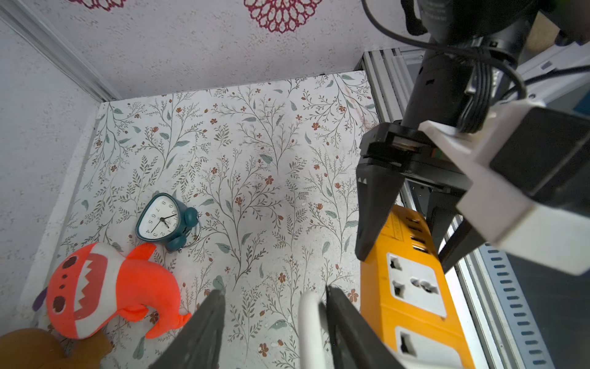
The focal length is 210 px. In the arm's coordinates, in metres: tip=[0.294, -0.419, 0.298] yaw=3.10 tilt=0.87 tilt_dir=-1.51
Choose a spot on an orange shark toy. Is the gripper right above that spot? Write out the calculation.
Orange shark toy: at (103, 285)
Spot straight below the gripper: (302, 280)
Gap right in the image: about -0.294 m
Gap up in the image: about -0.002 m
Image right, in the arm's axes = (cos(yaw), sin(yaw)) = (cos(3.10), sin(3.10)) = (-0.999, 0.042)
Image up, in the arm's axes = (-sin(yaw), cos(yaw)) = (-0.042, -0.999)
Move = gap right * image right + gap up * image up = -0.294 * (-0.999, 0.042) + (-0.002) * (-0.042, -0.999) = (0.294, -0.010) m
Target = tip + move = (0.294, -0.419) + (0.294, -0.010) = (0.588, -0.429) m
Length of the move = sqrt(0.294^2 + (-0.010)^2) = 0.294 m
Lined up (within 0.02 m)? 0.294 >= 0.02, so no
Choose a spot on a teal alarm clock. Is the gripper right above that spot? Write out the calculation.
Teal alarm clock: at (167, 222)
Spot straight below the gripper: (302, 280)
Gap right in the image: about -0.240 m
Gap up in the image: about 0.095 m
Image right, in the arm's axes = (cos(yaw), sin(yaw)) = (cos(3.10), sin(3.10)) = (-0.999, 0.042)
Image up, in the arm's axes = (-sin(yaw), cos(yaw)) = (-0.042, -0.999)
Move = gap right * image right + gap up * image up = -0.240 * (-0.999, 0.042) + 0.095 * (-0.042, -0.999) = (0.236, -0.105) m
Target = tip + move = (0.294, -0.419) + (0.236, -0.105) = (0.530, -0.524) m
Length of the move = sqrt(0.236^2 + (-0.105)^2) = 0.258 m
Lined up (within 0.02 m)? 0.258 >= 0.02, so no
